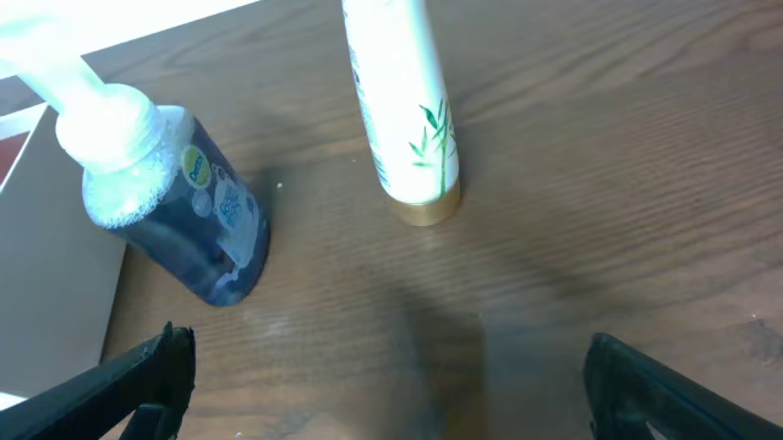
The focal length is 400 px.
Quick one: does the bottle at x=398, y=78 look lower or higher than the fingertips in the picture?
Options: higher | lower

higher

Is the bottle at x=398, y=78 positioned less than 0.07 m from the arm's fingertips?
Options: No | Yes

No

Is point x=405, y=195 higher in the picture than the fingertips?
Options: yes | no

yes

